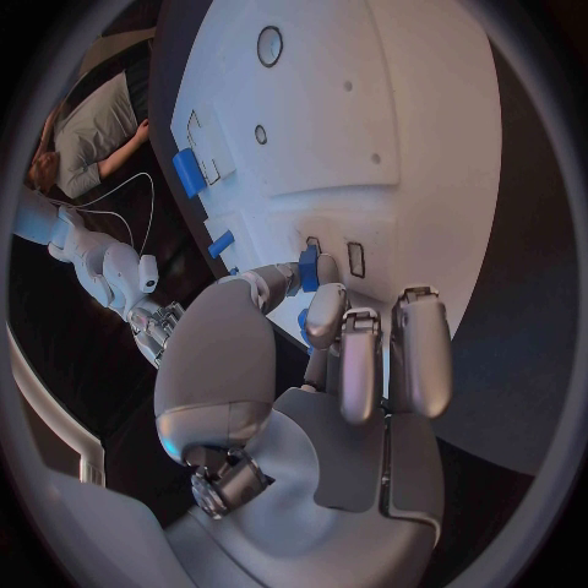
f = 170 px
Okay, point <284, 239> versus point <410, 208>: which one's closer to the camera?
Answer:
point <410, 208>
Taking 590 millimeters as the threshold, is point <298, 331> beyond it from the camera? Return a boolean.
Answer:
False
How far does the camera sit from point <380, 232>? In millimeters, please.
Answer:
88
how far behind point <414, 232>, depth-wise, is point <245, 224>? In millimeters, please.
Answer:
124
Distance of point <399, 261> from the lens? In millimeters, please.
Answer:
93
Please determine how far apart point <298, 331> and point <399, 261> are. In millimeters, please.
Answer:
224
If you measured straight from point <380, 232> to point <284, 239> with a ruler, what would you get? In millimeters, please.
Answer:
95
